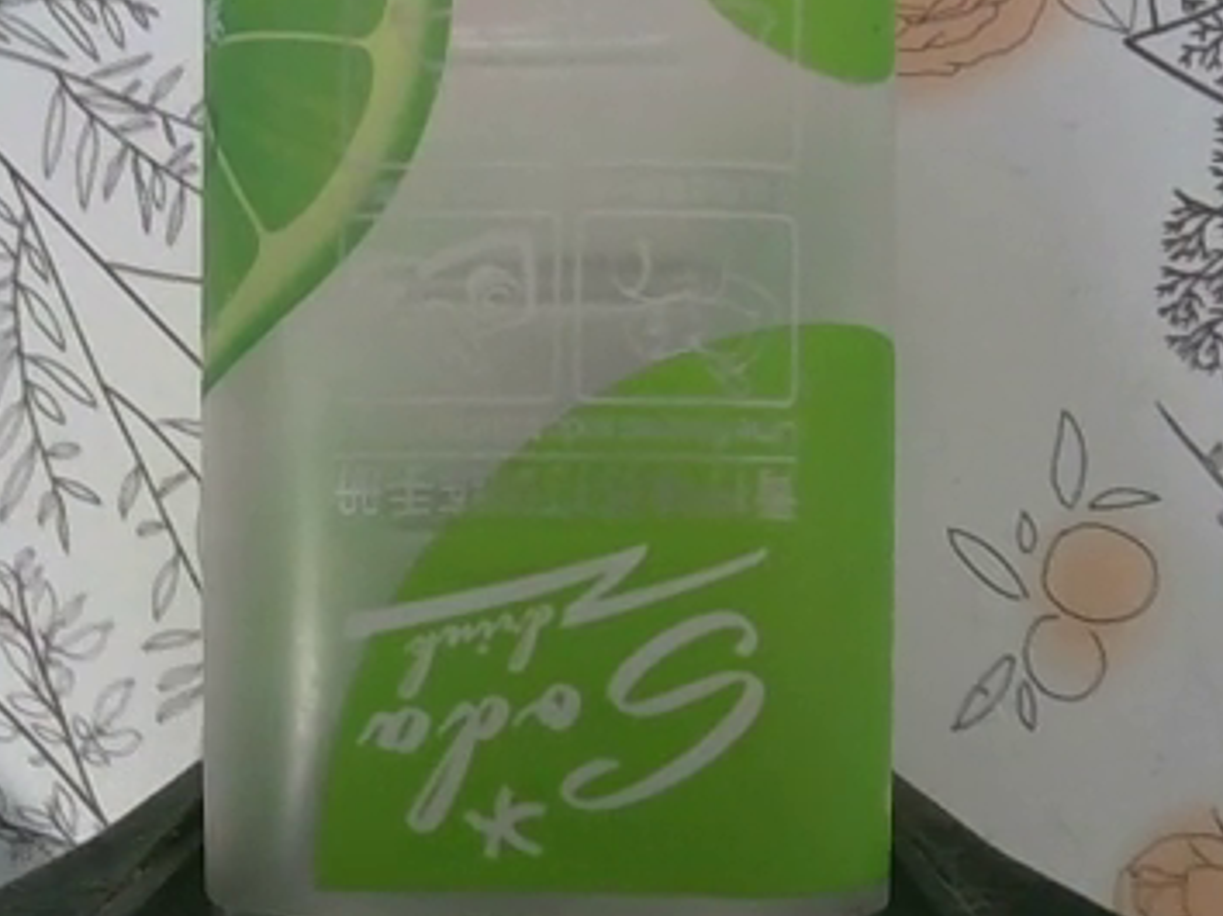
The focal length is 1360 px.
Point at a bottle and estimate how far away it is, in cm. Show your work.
Position in the image: (551, 29)
Edge pixels: (209, 601), (889, 601)
Size in pixels = 889 - 209 = 680 px
Actual size ~ 5.1 cm
Distance from the camera = focal length * actual size / size in pixels = 1360 * 5.1 / 680 = 10.2 cm
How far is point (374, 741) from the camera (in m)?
0.097
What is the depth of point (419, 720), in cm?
9.7
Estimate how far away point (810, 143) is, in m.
0.097
